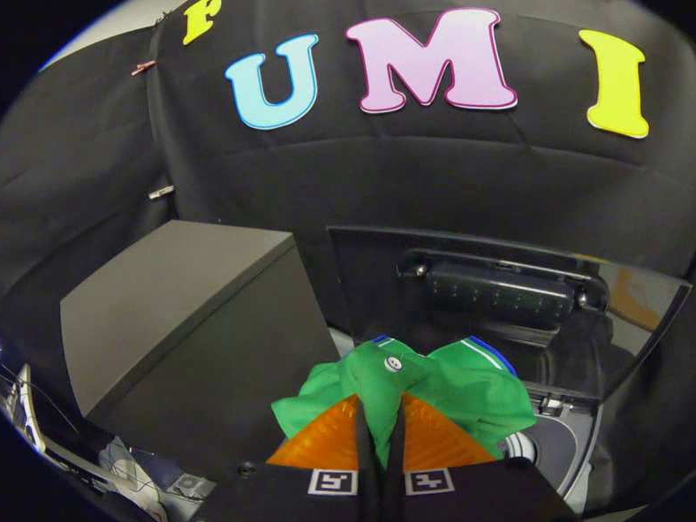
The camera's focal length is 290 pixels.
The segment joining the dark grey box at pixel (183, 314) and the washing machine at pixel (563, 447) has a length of 47.1 cm.
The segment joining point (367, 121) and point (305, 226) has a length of 42.0 cm.
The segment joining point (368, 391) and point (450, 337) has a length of 21.7 cm.
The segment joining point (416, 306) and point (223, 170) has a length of 86.6 cm.
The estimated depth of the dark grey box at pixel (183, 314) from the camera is 24.4 cm.
